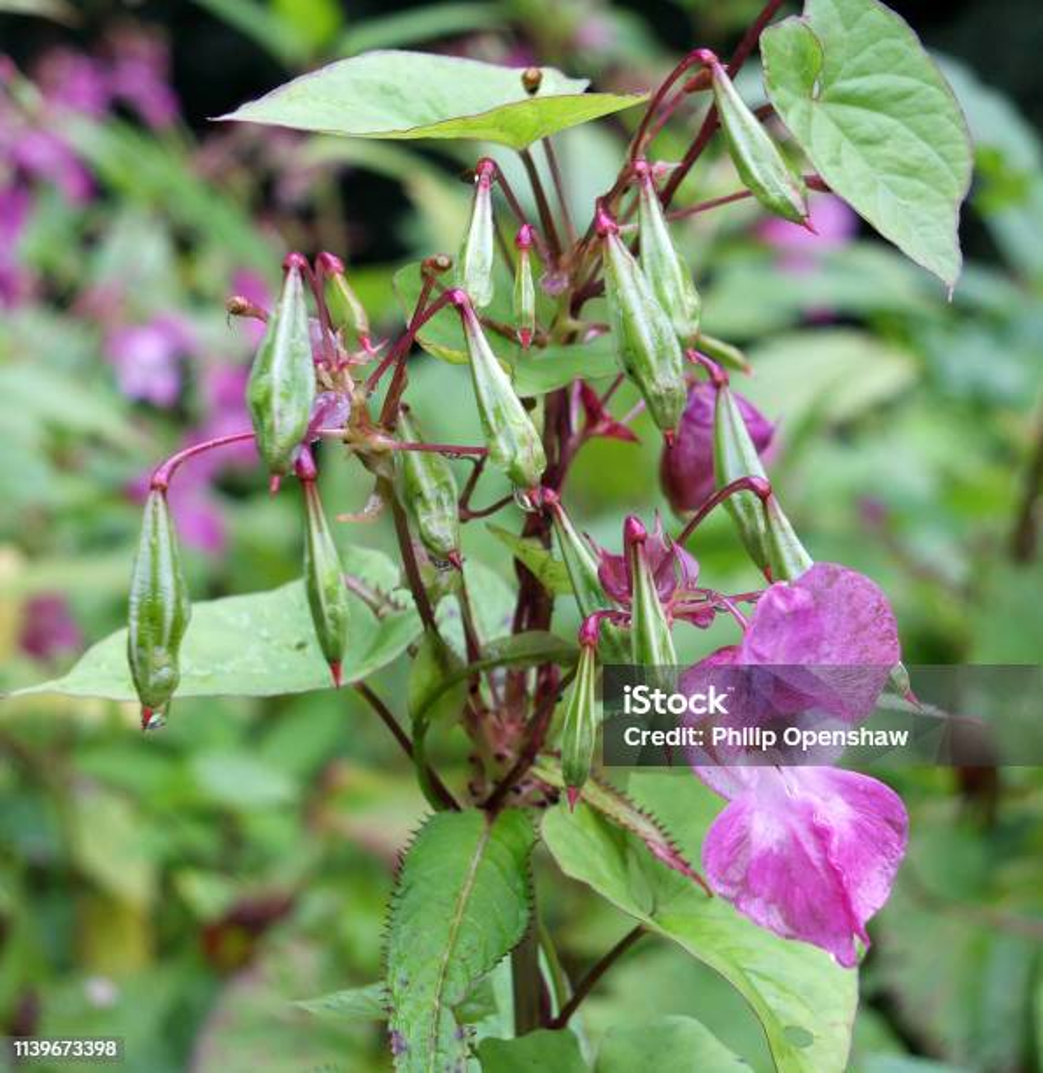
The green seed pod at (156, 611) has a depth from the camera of 211 mm.
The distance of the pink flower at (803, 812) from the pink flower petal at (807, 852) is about 4 mm.
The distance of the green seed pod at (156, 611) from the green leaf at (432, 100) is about 66 mm.
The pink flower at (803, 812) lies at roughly 208 mm from the camera.
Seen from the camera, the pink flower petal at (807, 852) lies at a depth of 206 mm.
